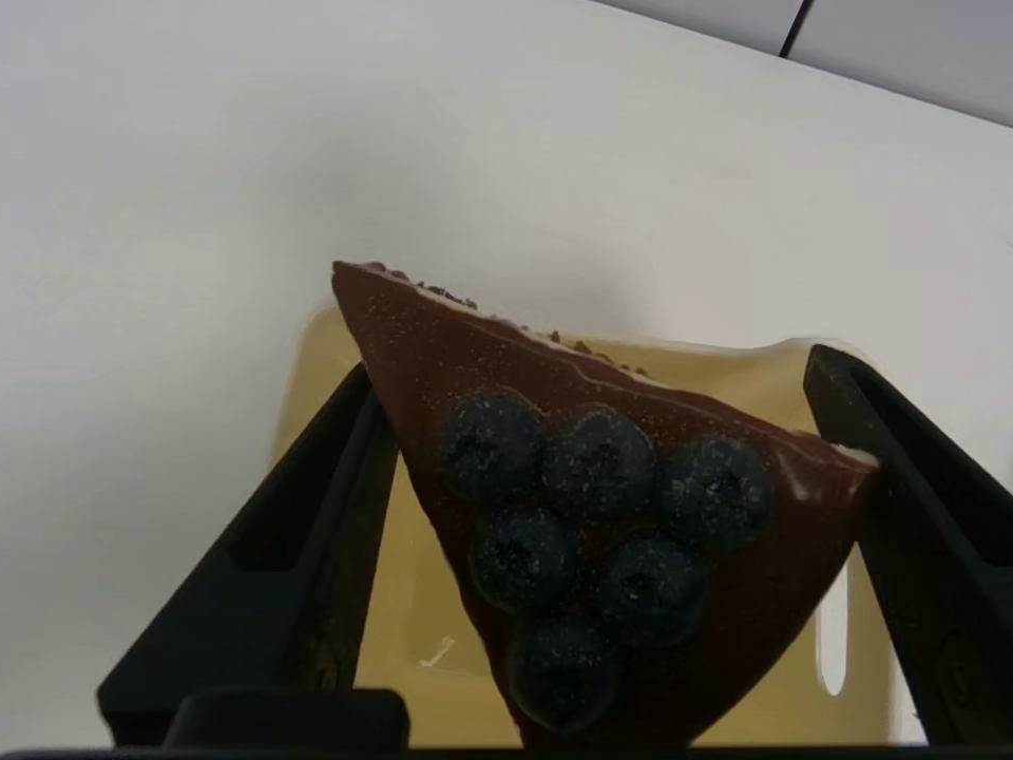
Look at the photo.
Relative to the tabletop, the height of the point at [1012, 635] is 7.2 inches.
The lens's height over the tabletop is 10.1 inches.
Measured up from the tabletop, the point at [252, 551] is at 6.8 inches.
